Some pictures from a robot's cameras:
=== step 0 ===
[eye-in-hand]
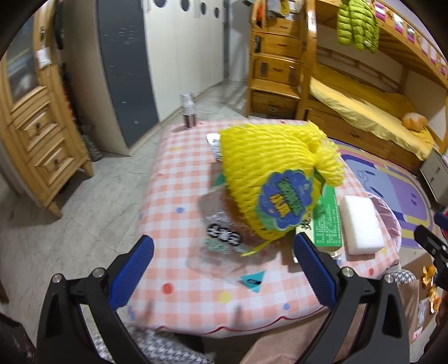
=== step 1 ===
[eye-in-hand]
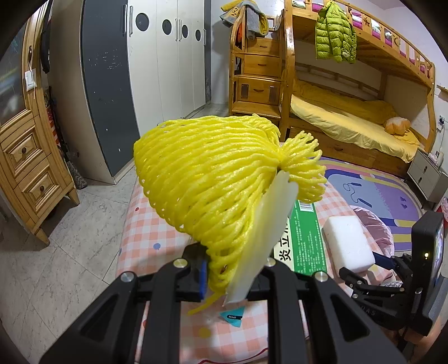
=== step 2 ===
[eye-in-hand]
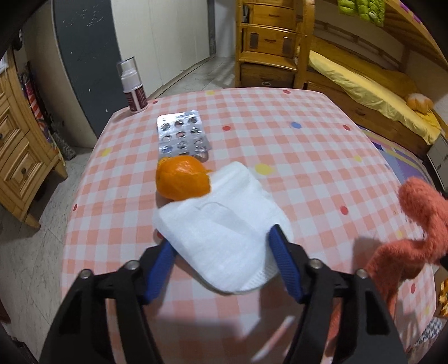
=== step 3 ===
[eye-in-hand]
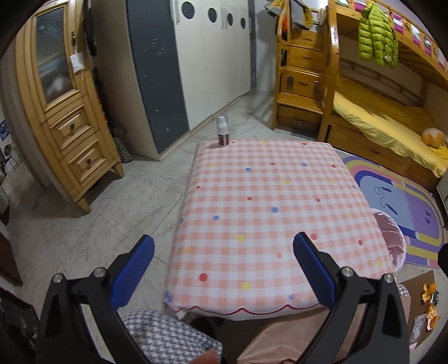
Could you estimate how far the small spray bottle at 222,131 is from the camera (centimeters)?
48.1
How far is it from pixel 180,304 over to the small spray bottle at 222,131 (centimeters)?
44.2
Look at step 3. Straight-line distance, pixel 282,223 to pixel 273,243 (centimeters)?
4.7
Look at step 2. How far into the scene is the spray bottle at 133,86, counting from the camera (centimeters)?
20.3
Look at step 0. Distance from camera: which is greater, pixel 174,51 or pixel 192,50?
pixel 192,50
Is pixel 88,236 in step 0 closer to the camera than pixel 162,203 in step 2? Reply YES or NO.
NO
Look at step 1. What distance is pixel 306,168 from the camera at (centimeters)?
9.8
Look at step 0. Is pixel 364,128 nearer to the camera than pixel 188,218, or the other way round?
pixel 188,218
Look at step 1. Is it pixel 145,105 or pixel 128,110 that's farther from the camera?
pixel 145,105
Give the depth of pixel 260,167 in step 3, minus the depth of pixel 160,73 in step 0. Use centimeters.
-57.5
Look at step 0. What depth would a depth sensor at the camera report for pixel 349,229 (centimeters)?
20.8
